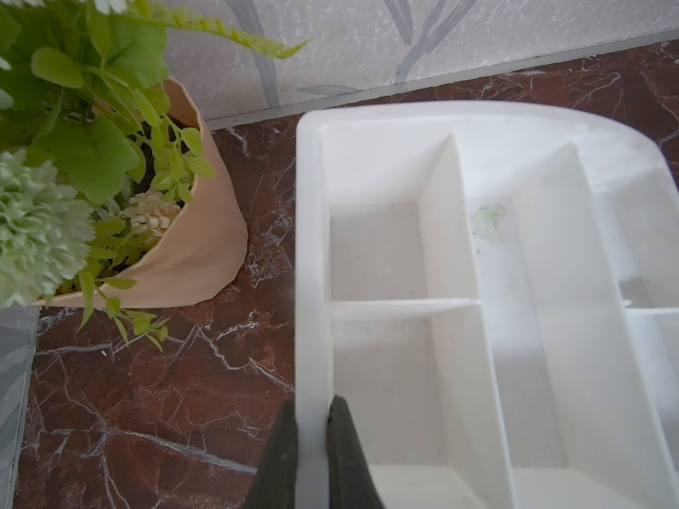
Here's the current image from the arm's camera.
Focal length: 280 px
Find the distance between the spot at pixel 191,132 and the camera. (Unit: cm) A rough figure will do. Digits only. -> 14
Is the distance from the camera to the spot at pixel 301,384 greater than the distance to the spot at pixel 198,358? Write 1 for yes and 0 for no. -> 0
Which is nearest the camera out of the spot at pixel 1,38 and the spot at pixel 349,84? -> spot at pixel 1,38
Please estimate how far the spot at pixel 198,358 lies from the spot at pixel 593,29. (Unit: cm) A rough figure will do. Digits only. -> 71
How far from the spot at pixel 1,38 is the spot at pixel 301,384? (Unit: cm) A rough figure will do. Digits only. -> 15
Judge whether the spot at pixel 593,29 lies more than 87 centimeters away from the camera. Write 1 for yes and 0 for no. -> 0
What is the depth value of the spot at pixel 636,120? (Unit: cm) A rough figure will do. Digits only. -> 42
